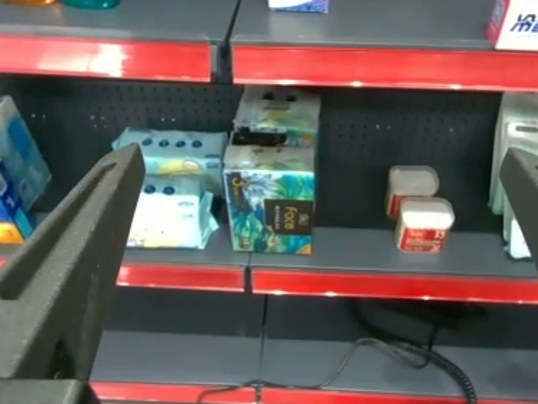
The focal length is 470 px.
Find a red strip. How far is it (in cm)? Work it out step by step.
Position in the image: (22, 53)
Edge pixels: (22, 73), (24, 34)
Span in pixels = √((24 - 22)² + (73 - 34)²) = 39 px
Physical span ≈ 4.1 cm
Distance from the camera = focal length · physical span / span in pixels = 470 · 4.1 / 39 = 49.4 cm
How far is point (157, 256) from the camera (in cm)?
76.6
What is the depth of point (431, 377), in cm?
100.7
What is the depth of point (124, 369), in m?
0.982
